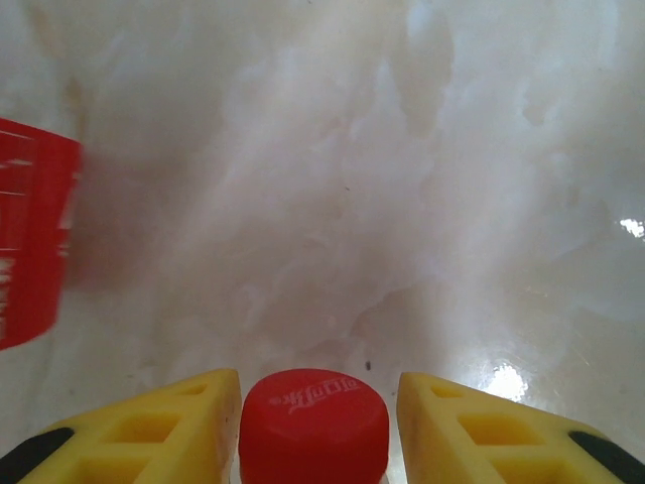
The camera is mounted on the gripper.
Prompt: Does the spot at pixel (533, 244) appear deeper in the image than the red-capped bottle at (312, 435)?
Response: yes

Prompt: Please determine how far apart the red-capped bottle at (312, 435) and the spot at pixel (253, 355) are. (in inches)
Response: 1.8 inches

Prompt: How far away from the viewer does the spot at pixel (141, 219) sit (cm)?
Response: 11.3 centimetres

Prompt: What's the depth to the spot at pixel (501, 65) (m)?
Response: 0.099 metres

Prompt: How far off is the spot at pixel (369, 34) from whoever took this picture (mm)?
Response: 101 millimetres

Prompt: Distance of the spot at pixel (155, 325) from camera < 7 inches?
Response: yes

